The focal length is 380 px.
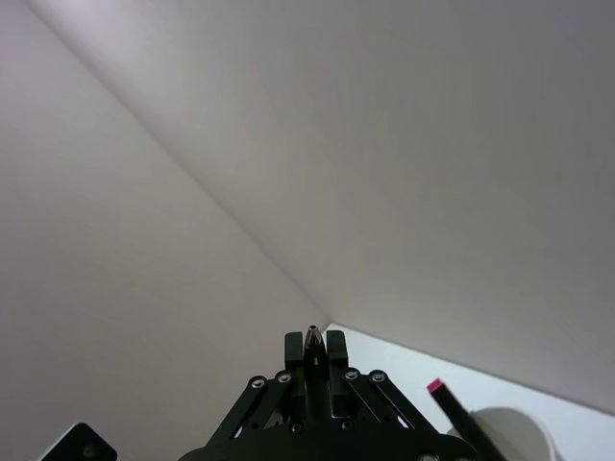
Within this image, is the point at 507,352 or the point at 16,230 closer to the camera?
the point at 507,352

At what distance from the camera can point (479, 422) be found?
0.275 m

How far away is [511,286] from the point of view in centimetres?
28.7

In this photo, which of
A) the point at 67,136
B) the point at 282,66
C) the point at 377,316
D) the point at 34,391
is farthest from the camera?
the point at 67,136

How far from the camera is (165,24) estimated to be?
0.409 meters

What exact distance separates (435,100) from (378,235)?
0.205 m

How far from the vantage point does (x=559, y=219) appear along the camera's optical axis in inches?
8.10

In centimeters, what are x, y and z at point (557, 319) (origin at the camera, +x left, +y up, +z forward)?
(-18.4, -6.5, 27.4)

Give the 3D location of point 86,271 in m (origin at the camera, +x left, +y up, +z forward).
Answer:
(0.449, -0.083, 0.772)

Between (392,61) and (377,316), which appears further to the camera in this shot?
(377,316)

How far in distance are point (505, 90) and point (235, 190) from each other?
1.845ft

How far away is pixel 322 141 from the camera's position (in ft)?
1.121

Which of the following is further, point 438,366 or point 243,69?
point 438,366

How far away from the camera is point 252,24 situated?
0.288m

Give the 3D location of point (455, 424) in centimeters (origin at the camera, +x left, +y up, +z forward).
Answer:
(-10.8, -14.0, 27.1)

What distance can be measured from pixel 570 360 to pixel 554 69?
25.2cm

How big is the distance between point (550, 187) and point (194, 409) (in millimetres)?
809

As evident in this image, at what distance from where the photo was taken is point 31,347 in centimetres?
71.3

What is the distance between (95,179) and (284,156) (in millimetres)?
577

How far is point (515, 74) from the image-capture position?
0.166 meters

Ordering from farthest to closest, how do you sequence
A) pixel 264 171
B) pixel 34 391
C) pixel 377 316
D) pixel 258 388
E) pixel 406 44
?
pixel 34 391 > pixel 377 316 > pixel 264 171 > pixel 406 44 > pixel 258 388

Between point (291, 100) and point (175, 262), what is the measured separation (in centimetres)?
60.8

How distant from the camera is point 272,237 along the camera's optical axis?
74.7 cm
